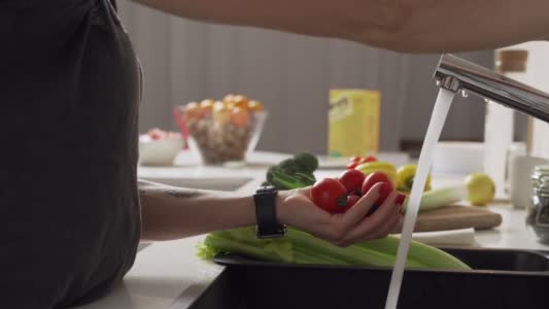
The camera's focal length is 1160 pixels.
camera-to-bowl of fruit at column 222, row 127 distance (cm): 293
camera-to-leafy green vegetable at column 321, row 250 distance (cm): 160
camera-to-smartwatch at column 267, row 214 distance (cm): 156
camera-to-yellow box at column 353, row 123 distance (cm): 295
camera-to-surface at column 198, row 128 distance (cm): 293
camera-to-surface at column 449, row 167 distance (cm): 281
